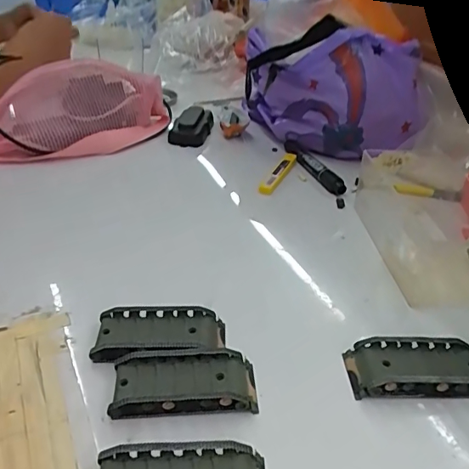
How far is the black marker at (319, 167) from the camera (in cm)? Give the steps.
Opposite edges: (286, 140), (344, 194)
True size across the view ≈ 10.2 cm
Size in the image = √((344 - 286)² + (194 - 140)²) = 79 px
Focal length ≈ 480 px
Depth = focal length · true size / size in the image = 480 · 10.2 / 79 = 62.0 cm
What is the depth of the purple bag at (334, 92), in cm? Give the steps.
Opposite edges: (246, 93), (418, 92)
True size across the view ≈ 22.9 cm
Size in the image = √((418 - 246)² + (93 - 92)²) = 172 px
Depth = focal length · true size / size in the image = 480 · 22.9 / 172 = 63.9 cm
